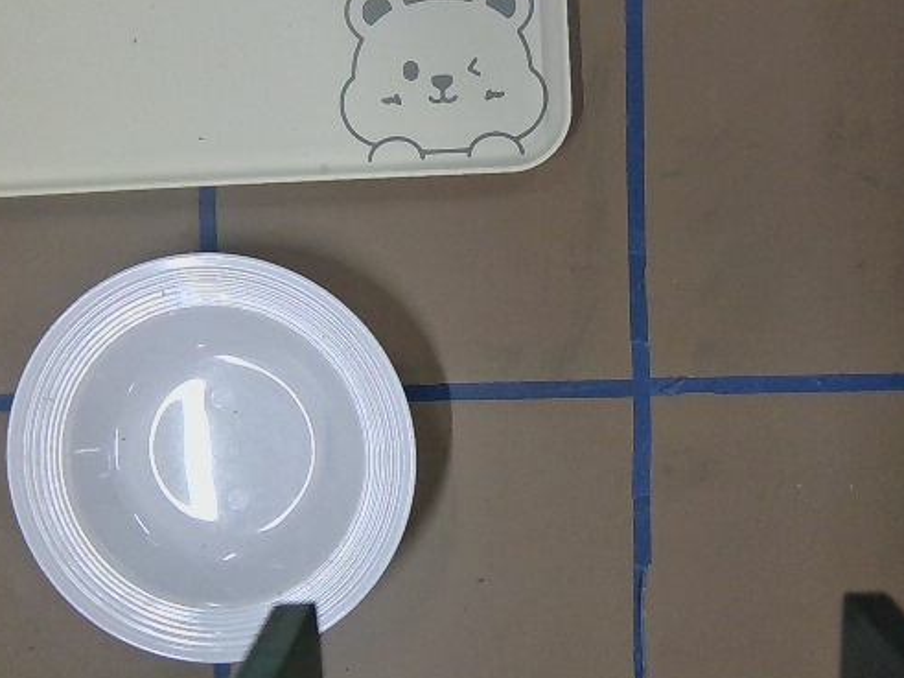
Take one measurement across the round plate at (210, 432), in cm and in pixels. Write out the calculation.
Actual size ≈ 22.3 cm
Edges: (21, 524), (400, 385)
Size in the image = sqrt((400 - 21)^2 + (524 - 385)^2) = 404 px
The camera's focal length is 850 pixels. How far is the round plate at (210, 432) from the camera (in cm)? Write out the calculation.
Distance from the camera = focal length * actual size / size in the image = 850 * 22.3 / 404 = 46.9 cm
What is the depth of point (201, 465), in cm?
48.1
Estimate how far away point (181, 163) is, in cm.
47.8
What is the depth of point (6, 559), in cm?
49.4
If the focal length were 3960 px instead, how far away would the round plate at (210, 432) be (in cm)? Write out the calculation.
Distance from the camera = focal length * actual size / size in the image = 3960 * 22.3 / 404 = 218.6 cm
